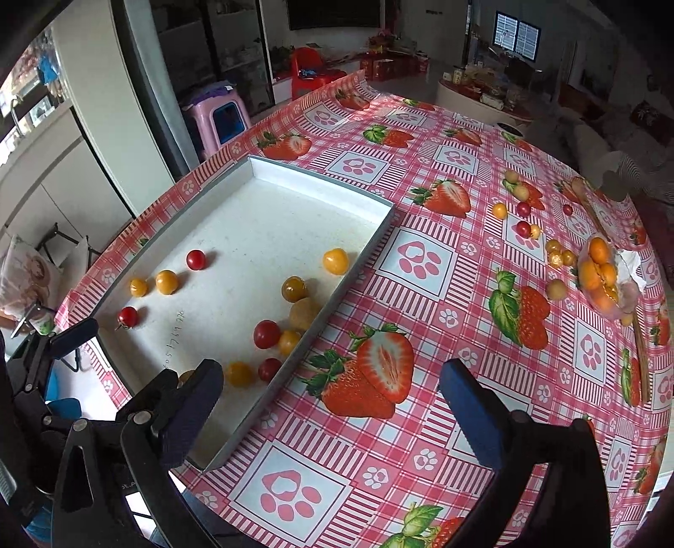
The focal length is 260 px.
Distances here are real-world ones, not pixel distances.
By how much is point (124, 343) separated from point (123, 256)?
103 mm

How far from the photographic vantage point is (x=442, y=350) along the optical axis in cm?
20.2

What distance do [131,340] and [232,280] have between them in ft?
0.436

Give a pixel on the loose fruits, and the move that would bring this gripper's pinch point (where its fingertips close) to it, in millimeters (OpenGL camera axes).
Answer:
(524, 229), offset (244, 110, -125)

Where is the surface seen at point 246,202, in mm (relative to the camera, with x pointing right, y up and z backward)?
(-104, 107, -300)

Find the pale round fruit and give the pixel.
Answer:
[557, 290]

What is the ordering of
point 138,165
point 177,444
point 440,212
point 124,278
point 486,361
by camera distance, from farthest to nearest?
1. point 138,165
2. point 440,212
3. point 124,278
4. point 486,361
5. point 177,444

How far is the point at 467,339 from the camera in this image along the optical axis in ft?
0.675

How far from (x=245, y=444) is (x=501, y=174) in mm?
503

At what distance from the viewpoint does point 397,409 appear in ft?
0.593

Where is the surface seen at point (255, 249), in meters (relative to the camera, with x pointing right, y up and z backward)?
(-0.077, 0.040, -0.260)

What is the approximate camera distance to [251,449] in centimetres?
16.7

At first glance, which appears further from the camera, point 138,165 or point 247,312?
point 138,165

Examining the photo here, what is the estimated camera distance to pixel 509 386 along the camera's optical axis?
0.587 ft

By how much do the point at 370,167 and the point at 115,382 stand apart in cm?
41.5

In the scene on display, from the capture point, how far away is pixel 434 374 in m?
0.193

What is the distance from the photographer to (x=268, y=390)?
0.162 m

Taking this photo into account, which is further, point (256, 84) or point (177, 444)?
point (256, 84)

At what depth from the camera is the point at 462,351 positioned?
20.1 cm
